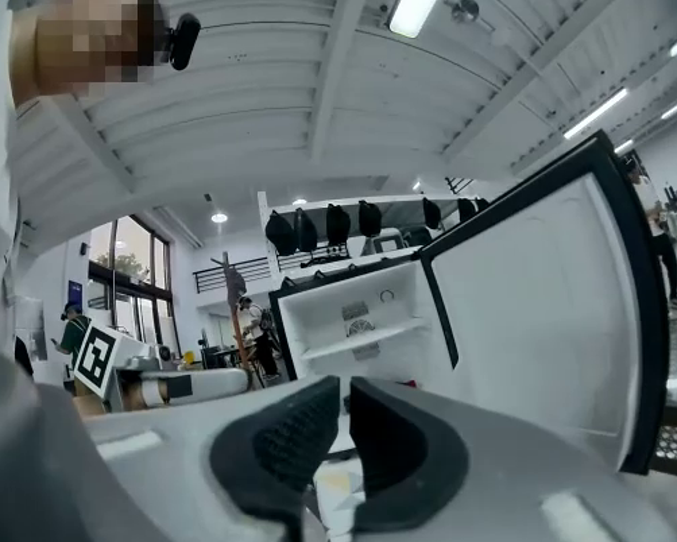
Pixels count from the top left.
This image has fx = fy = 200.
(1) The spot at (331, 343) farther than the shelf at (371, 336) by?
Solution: Approximately 0.13 m
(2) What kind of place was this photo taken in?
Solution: It was taken indoors, in a large workshop-like space with a high white ceiling.
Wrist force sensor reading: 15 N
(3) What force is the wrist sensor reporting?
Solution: The wrist sensor is reporting 15 N.
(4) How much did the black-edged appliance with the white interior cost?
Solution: I can't tell its price from the photo.
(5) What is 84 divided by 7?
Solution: 12
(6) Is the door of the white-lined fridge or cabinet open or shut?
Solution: The door is open.
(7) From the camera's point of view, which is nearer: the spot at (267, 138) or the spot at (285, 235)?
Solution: The spot at (285, 235)
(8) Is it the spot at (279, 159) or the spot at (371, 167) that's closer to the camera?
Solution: The spot at (279, 159)
